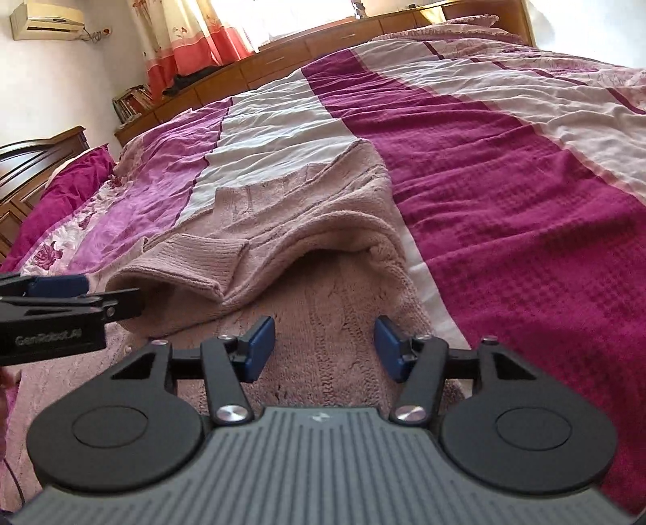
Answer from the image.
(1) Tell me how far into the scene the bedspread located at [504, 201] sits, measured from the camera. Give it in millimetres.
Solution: 195 millimetres
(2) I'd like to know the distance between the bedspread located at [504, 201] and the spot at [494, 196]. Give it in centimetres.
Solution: 1.0 centimetres
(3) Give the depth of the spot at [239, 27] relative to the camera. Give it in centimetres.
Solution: 200.4 centimetres
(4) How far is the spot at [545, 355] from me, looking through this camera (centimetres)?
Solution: 10.5 centimetres
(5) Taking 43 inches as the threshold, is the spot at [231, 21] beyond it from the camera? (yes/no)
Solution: yes
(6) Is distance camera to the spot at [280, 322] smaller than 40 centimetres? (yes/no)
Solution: yes
